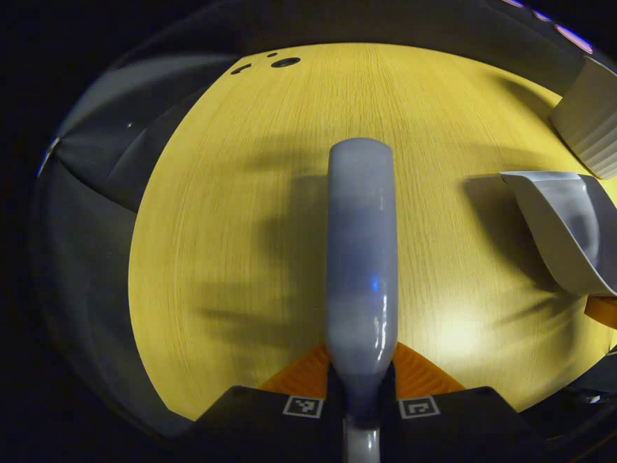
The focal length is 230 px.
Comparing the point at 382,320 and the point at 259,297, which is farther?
the point at 259,297

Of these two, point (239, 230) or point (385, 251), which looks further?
point (239, 230)

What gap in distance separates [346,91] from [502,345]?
14.87 inches

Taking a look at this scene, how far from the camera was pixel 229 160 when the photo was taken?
9.00 inches

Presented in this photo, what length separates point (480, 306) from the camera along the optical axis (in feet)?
0.469

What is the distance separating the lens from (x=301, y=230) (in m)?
0.189

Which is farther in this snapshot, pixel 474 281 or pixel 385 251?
pixel 474 281

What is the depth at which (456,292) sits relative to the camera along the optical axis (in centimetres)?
15.2

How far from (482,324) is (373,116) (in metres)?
0.270

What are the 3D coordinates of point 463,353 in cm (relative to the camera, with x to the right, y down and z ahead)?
(13.0, 12.5, 13.4)

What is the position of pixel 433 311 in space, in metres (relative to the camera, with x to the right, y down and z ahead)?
(0.100, 0.076, 0.152)

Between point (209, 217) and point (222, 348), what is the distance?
0.143 metres

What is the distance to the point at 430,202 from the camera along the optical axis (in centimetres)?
17.8

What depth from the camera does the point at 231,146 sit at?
0.235 meters

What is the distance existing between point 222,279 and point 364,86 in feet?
1.011

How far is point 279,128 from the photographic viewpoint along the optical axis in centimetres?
23.0

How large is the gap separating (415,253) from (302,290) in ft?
0.329

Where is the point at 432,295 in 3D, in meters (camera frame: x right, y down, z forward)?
(0.100, 0.061, 0.156)

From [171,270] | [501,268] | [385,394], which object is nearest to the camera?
[385,394]

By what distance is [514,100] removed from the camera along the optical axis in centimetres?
19.7

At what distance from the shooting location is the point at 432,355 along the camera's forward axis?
141 mm

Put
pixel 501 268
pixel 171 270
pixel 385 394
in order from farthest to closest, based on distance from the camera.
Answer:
pixel 171 270
pixel 501 268
pixel 385 394

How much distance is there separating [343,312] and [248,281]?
0.378 ft
